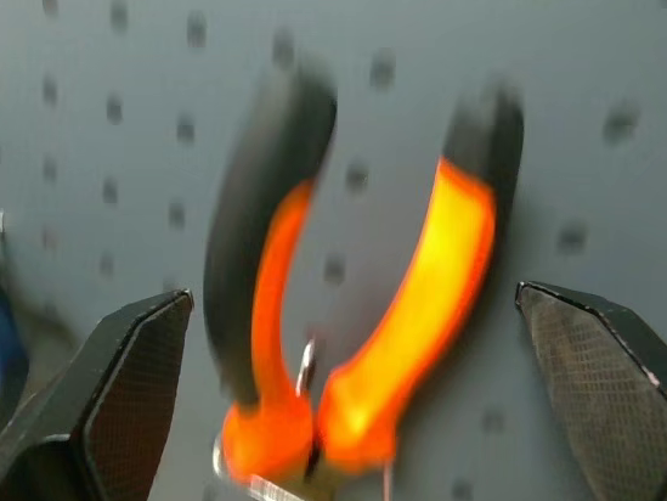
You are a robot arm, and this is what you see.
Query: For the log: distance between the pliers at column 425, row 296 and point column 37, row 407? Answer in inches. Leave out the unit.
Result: 2.9
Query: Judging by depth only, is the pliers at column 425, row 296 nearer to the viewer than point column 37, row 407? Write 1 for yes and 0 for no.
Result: 0
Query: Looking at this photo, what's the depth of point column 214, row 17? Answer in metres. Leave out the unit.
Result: 0.119
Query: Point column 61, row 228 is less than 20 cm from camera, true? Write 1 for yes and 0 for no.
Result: 1
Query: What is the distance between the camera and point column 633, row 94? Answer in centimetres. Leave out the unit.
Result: 9.7
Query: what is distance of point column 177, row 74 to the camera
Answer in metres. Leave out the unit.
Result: 0.126
